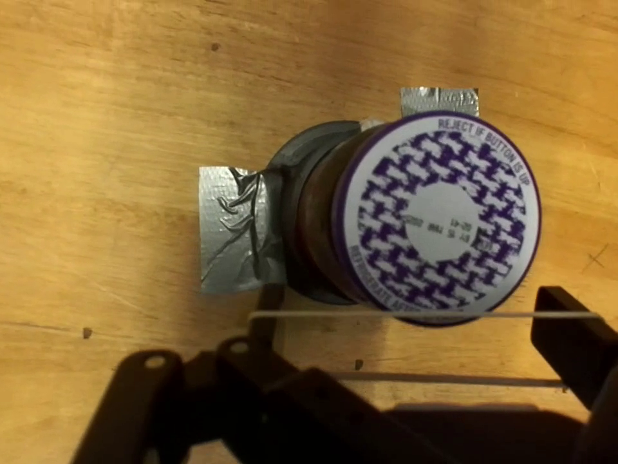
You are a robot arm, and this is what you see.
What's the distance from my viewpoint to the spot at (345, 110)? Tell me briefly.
Roughly 10.7 in.
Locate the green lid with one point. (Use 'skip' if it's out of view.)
skip
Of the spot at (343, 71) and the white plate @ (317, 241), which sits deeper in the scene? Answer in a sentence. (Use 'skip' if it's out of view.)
skip
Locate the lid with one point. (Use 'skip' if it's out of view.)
(439, 206)
